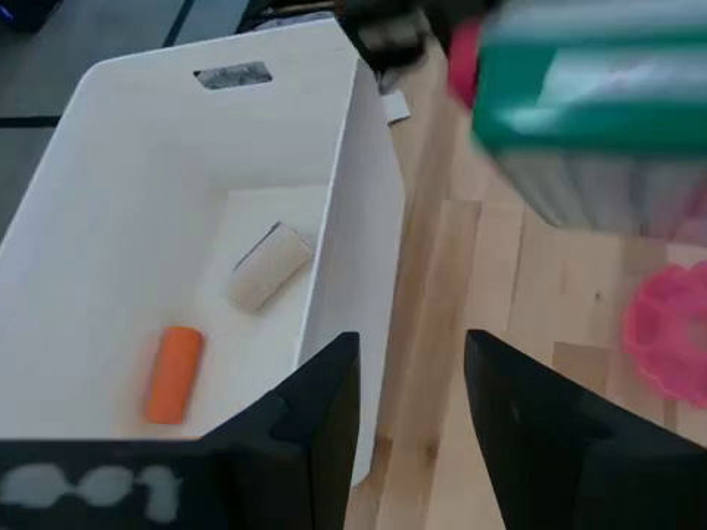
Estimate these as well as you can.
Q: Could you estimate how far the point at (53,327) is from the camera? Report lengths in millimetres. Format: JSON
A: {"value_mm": 440}
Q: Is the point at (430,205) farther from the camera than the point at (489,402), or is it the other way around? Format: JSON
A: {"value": "point at (430,205)"}
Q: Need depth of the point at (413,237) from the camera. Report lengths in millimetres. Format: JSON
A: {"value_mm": 528}
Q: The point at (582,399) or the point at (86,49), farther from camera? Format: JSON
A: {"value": "point at (86,49)"}
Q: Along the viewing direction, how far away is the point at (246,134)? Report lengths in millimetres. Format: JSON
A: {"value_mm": 534}
